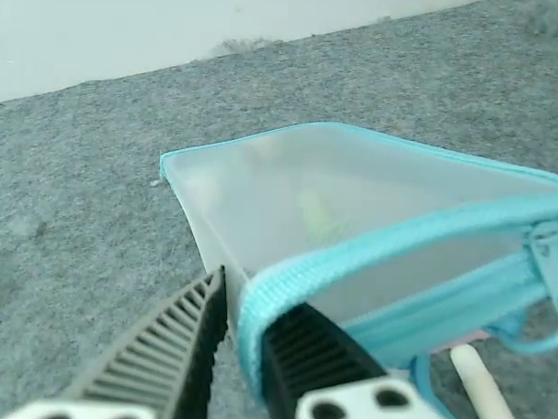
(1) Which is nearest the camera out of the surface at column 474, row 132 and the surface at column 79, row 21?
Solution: The surface at column 474, row 132.
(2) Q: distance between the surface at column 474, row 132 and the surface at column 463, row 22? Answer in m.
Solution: 0.176 m.
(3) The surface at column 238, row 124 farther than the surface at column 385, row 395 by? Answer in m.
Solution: 0.257 m.
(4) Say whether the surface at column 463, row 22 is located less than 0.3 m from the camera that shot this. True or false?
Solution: False.
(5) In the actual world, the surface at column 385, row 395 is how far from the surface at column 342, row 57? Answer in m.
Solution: 0.361 m.
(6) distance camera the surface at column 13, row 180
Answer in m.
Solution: 0.319 m.
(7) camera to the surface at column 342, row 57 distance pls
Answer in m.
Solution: 0.390 m.
